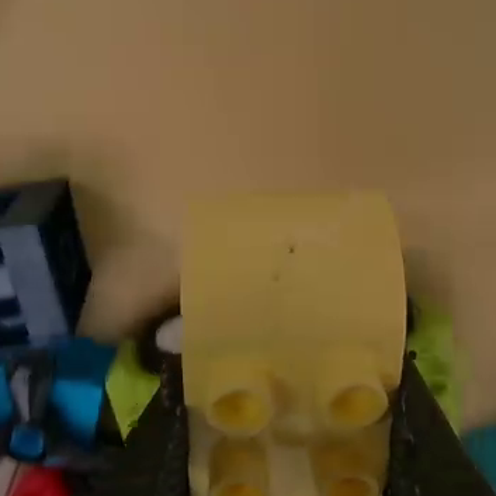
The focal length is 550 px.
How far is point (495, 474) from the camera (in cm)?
17.0
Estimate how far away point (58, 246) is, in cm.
13.1
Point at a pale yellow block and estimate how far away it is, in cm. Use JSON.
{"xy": [294, 287], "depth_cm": 7.8}
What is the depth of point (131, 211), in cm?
14.7
